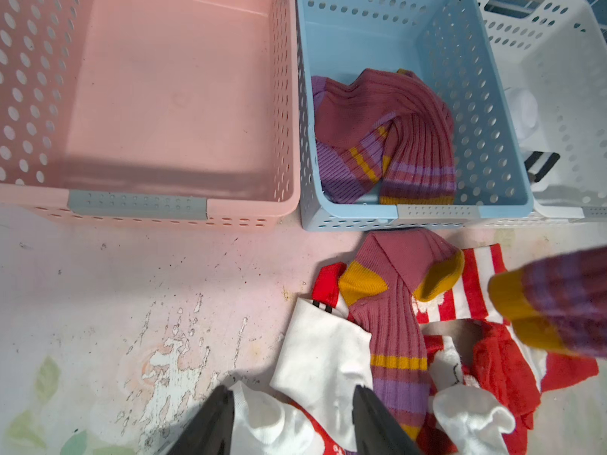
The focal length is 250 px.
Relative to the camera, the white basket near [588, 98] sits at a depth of 356 millimetres.
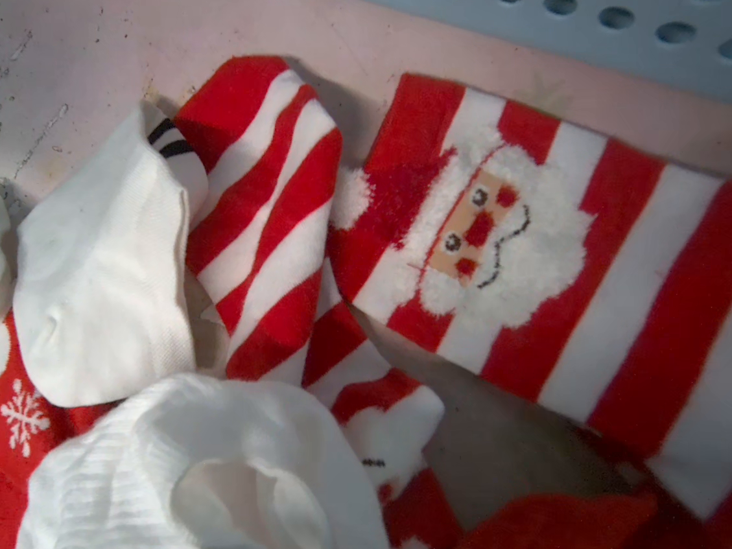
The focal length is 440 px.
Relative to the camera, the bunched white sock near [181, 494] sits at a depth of 87 millimetres.
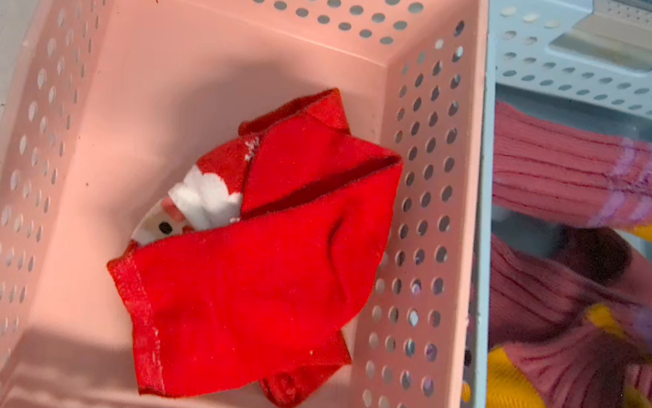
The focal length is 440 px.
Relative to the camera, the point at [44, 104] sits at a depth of 181 millimetres.
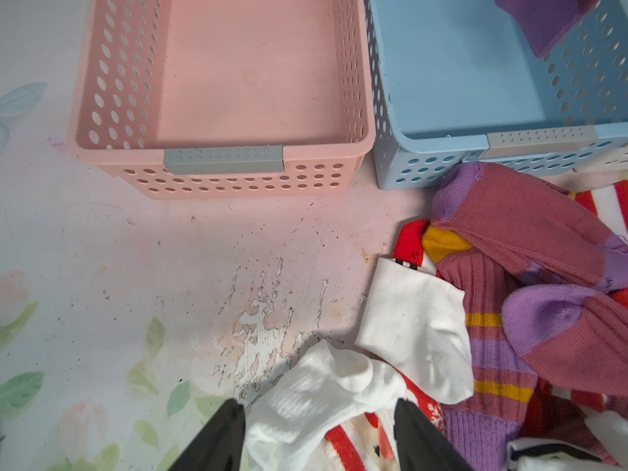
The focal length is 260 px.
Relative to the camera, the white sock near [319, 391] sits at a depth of 190 millimetres.
